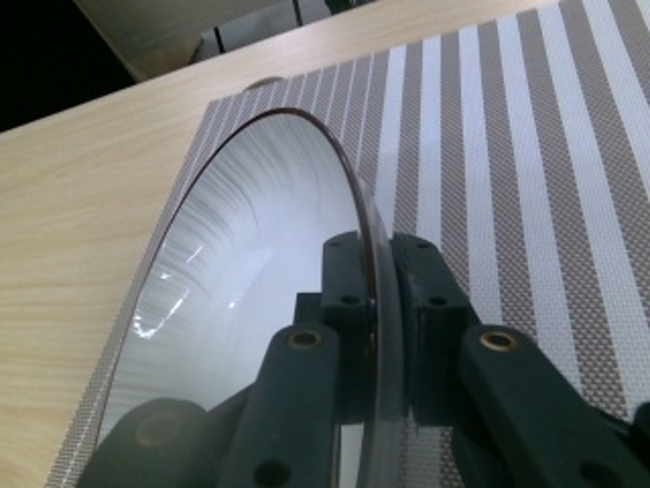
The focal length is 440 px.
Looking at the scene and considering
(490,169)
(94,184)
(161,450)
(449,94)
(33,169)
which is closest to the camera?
(161,450)

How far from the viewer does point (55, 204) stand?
0.370m

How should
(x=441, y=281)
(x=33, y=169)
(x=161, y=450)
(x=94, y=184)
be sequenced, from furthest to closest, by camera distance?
(x=33, y=169)
(x=94, y=184)
(x=441, y=281)
(x=161, y=450)

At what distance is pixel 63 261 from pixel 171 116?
0.467 feet

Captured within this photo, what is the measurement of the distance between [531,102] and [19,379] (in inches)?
12.73

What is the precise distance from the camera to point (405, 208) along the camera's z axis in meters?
0.212

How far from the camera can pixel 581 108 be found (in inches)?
7.87

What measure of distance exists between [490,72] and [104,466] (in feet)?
0.825

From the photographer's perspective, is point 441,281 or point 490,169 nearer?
point 441,281

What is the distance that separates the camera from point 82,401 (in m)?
0.232

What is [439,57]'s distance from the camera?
264 mm

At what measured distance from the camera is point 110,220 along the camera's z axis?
1.049 ft

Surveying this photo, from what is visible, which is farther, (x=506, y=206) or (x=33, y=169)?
(x=33, y=169)

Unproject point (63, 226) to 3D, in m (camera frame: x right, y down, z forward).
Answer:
(-0.201, -0.013, 0.344)

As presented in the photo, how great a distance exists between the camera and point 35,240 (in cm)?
35.0

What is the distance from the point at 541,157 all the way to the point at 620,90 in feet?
0.163

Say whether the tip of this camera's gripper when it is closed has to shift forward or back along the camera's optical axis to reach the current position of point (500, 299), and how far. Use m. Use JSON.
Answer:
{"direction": "forward", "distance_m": 0.055}

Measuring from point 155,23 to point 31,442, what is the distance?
1.665 meters

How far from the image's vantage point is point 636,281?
15.0 cm

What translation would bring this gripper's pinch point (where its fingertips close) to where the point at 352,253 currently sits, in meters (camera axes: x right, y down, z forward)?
(-0.006, -0.004, -0.016)

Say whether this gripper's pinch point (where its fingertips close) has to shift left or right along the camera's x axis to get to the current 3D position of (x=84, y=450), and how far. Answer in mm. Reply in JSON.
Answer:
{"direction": "left", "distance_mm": 127}

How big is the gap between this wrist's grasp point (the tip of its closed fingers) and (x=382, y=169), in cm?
13.0

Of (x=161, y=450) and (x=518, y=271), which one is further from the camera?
(x=518, y=271)

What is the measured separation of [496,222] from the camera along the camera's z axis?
0.186 meters

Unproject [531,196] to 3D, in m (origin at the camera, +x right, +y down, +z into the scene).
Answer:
(0.088, -0.021, 0.186)

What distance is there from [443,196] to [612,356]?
9.6 cm

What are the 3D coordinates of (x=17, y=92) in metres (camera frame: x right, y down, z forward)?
(-0.842, -0.415, 1.218)
